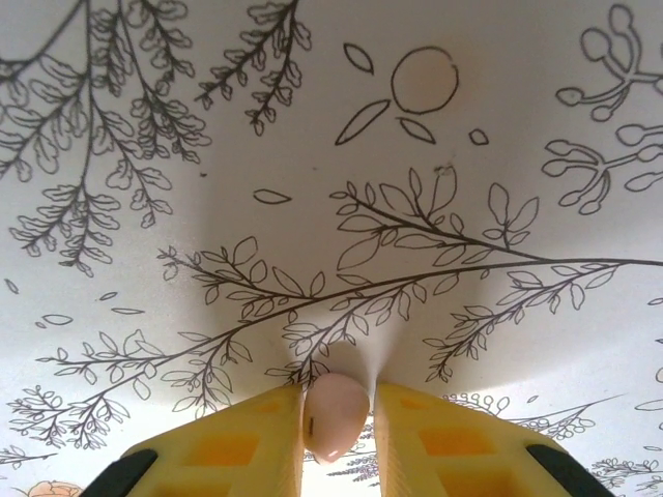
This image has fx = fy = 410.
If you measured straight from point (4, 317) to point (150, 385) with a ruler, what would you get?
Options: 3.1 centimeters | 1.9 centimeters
3.1 centimeters
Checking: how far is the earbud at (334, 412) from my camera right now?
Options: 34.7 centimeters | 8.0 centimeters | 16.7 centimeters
8.0 centimeters
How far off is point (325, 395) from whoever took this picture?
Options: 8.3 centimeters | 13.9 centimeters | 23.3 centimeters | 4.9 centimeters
8.3 centimeters
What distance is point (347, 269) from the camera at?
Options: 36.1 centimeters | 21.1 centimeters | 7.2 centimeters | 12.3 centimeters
7.2 centimeters
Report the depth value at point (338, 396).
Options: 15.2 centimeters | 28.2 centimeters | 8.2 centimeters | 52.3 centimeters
8.2 centimeters
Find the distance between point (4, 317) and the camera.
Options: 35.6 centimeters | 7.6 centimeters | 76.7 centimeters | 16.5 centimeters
7.6 centimeters
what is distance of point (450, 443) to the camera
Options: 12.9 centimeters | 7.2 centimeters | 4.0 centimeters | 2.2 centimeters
7.2 centimeters
